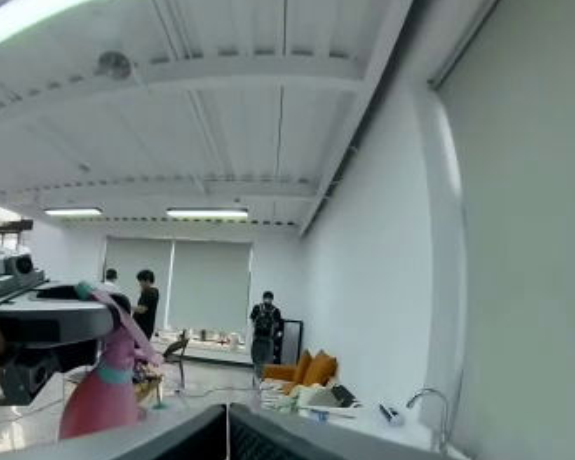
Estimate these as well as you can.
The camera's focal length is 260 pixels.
How far back is point (204,260) relative to point (216,183), as seen by the camera? Tell me briefly.
=> Looks like 1.04m.
Point to the pink bottle, then give the depth in m.
=> (91,398), 0.16m
